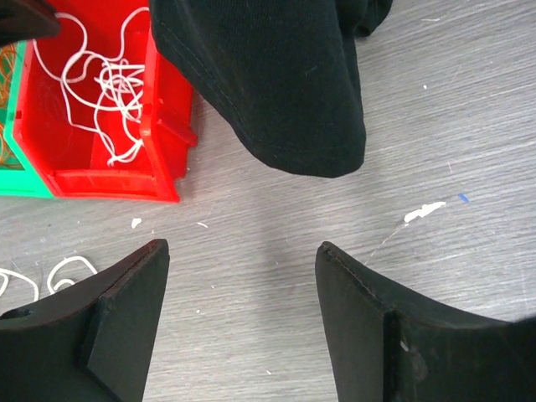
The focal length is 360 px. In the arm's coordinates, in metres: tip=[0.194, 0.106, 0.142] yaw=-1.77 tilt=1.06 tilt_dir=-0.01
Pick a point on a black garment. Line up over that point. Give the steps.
Black garment: at (262, 54)
Spot straight below the gripper: (298, 256)
Offset right in the picture: about 0.024 m (measured in the arm's xy plane; from this camera angle, the point appears left of the landing spot)
Offset up in the picture: about 0.054 m
Picture right, in the arm's axes = (cos(yaw), sin(yaw)) = (cos(-1.77), sin(-1.77)) = (-0.198, -0.980)
Picture up, in the arm's axes = (-sin(yaw), cos(yaw)) = (0.980, -0.198)
Move = offset right * picture right + offset up * picture up = 0.024 * (-0.198, -0.980) + 0.054 * (0.980, -0.198) = (0.048, -0.034) m
New position = tip + move = (0.194, 0.106) + (0.048, -0.034) = (0.242, 0.072) m
Distance to move = sqrt(0.048^2 + (-0.034)^2) = 0.059 m
Lined up to begin with (within 0.02 m)? 0.059 >= 0.02, so no
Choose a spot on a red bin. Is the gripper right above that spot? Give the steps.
Red bin: at (64, 151)
Spot straight below the gripper: (298, 256)
Offset right in the picture: about -0.194 m
Offset up in the picture: about 0.089 m
Picture right, in the arm's axes = (cos(yaw), sin(yaw)) = (cos(-1.77), sin(-1.77)) = (-0.198, -0.980)
Picture up, in the arm's axes = (-sin(yaw), cos(yaw)) = (0.980, -0.198)
Move = offset right * picture right + offset up * picture up = -0.194 * (-0.198, -0.980) + 0.089 * (0.980, -0.198) = (0.126, 0.172) m
New position = tip + move = (0.194, 0.106) + (0.126, 0.172) = (0.320, 0.278) m
Distance to move = sqrt(0.126^2 + 0.172^2) = 0.213 m
Lined up (within 0.02 m)? 0.213 >= 0.02, so no
